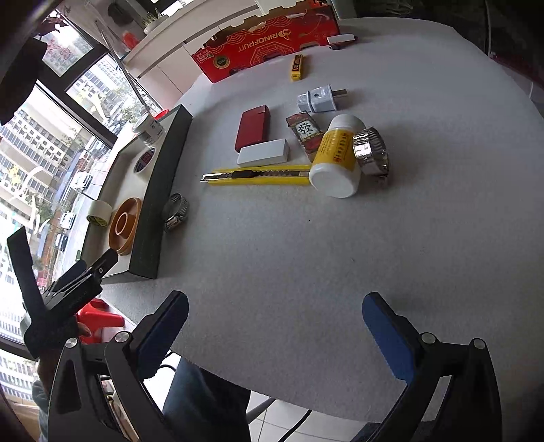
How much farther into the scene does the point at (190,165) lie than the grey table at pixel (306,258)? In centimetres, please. It's 10.5 centimetres farther away.
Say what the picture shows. The picture shows a grey table with a scattering of small household items, seen from above with black gripper fingers at the edges.
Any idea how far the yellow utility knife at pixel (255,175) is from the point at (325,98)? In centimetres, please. Around 11.0 centimetres.
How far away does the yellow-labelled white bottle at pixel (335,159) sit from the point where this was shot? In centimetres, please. Its depth is about 12.3 centimetres.
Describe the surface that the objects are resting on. The objects are resting on a smooth, plain grey tabletop.
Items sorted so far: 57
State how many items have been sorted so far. 57 items have been sorted so far.
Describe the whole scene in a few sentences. Small items, including a white bottle with a yellow label, a yellow cutter and a few small boxes, are gathered on the far part of a grey table. A dark-edged tray holding round items sits on the left, and a red cardboard box is at the back. Black gripper fingers show along the bottom and left, and tall buildings are visible through a window.
